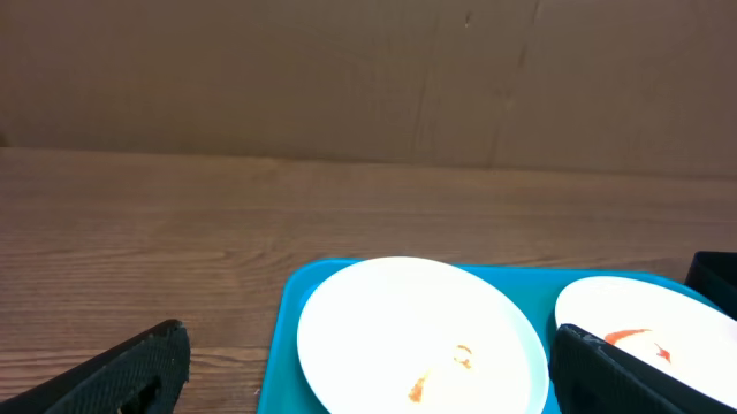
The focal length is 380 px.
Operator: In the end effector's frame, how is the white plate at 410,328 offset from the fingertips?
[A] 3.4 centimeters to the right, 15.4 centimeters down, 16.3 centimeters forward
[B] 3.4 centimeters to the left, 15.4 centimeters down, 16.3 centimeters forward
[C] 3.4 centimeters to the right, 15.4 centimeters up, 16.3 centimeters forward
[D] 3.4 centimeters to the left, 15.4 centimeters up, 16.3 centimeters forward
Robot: A
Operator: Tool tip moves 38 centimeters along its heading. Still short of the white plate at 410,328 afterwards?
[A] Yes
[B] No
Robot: B
